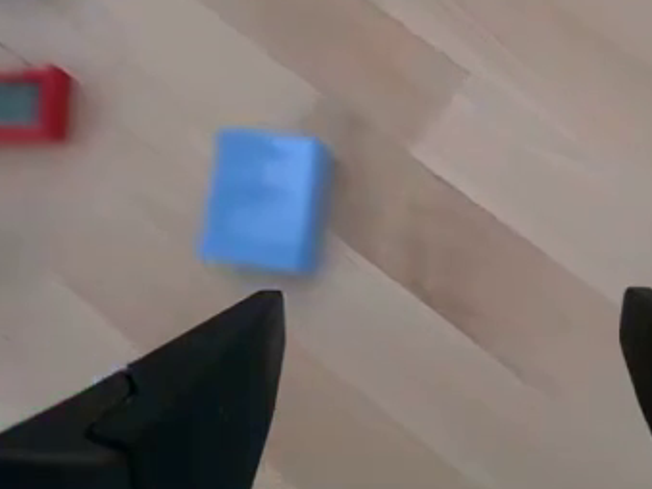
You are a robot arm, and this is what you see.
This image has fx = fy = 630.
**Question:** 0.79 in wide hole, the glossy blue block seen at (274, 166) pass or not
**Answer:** No.

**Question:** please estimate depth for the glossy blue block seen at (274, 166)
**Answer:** 26 cm.

